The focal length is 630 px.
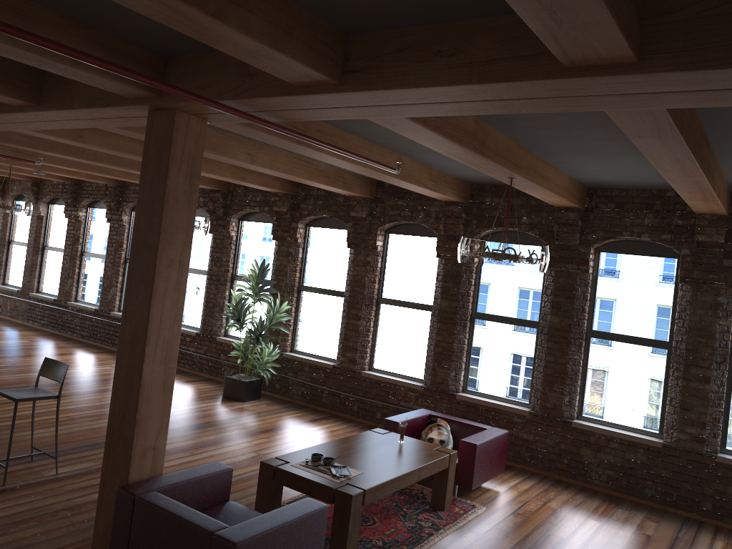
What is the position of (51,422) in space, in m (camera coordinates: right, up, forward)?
(-3.55, -2.00, 7.13)

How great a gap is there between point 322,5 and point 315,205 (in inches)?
262

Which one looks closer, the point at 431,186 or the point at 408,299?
the point at 431,186

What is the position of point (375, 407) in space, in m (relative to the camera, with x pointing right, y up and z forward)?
(0.13, -2.23, 8.73)

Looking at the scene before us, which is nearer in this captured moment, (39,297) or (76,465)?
(76,465)

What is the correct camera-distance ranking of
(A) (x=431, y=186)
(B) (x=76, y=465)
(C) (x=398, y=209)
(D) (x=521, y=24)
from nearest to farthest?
(D) (x=521, y=24), (B) (x=76, y=465), (A) (x=431, y=186), (C) (x=398, y=209)

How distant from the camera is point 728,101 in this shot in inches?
107

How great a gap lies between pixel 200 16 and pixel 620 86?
178 cm

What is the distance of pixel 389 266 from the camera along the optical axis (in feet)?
29.7

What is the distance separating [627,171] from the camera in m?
6.11

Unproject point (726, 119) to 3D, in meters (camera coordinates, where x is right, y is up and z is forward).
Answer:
(2.29, 0.80, 4.03)

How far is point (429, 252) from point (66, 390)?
5284mm

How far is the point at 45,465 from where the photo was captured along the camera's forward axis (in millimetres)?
5859

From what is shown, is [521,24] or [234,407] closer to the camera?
[521,24]

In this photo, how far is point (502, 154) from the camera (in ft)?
17.1

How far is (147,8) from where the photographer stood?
8.38 feet

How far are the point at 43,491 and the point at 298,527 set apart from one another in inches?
105

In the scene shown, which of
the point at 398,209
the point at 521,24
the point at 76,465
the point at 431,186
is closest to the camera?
the point at 521,24

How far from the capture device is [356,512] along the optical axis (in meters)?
4.58

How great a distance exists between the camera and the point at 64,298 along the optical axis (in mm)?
13063

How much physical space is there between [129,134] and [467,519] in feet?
15.3

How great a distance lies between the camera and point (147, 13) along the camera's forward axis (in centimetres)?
262

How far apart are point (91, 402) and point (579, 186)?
659 centimetres
